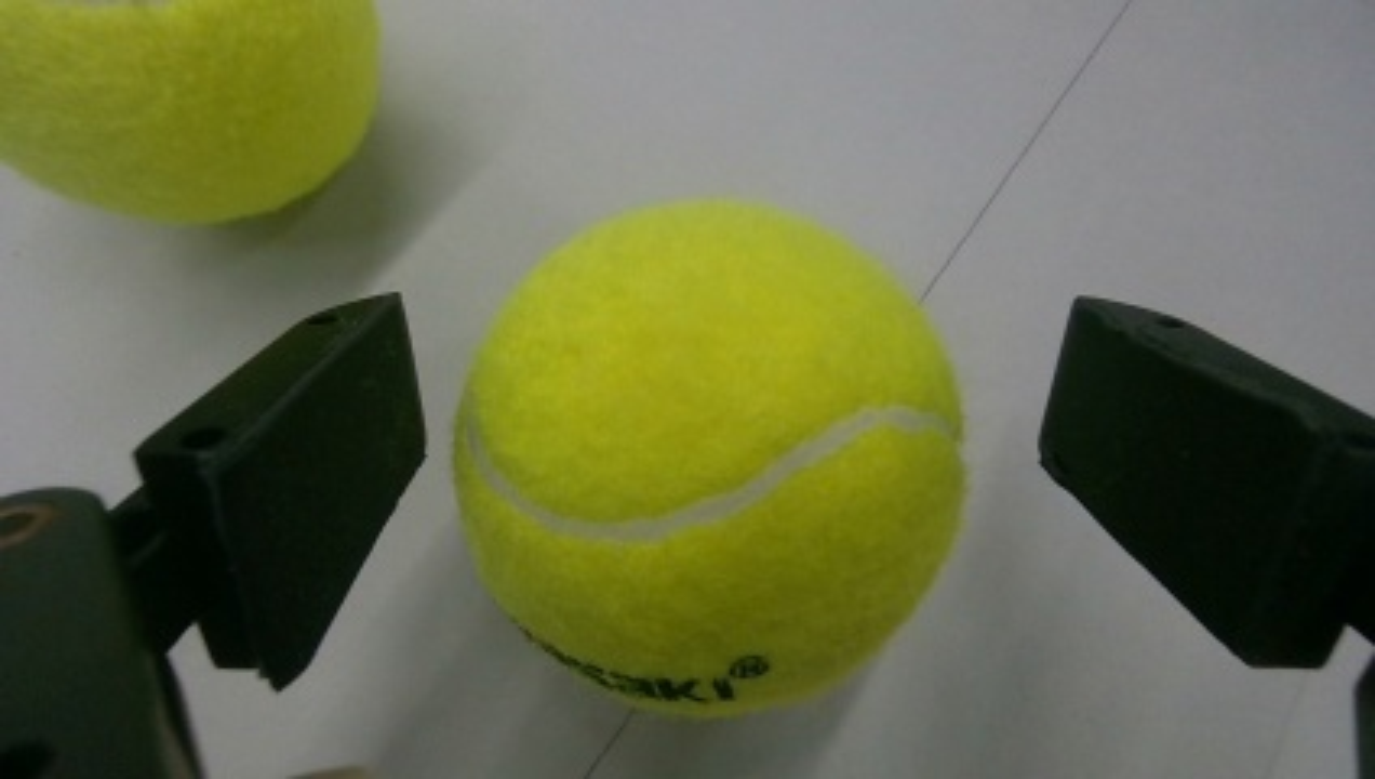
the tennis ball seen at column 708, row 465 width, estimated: 5.6 cm
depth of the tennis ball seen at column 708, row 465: 6.6 cm
